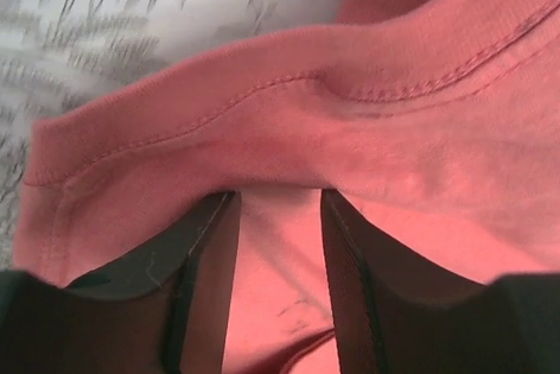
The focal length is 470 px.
How far is the cloth at (475, 95) laterally from where the fingertips are? In cm, please.
Answer: Right 4.6 cm.
Camera-to-cloth at (475, 95) range? In cm, please.
Answer: 10.5 cm.
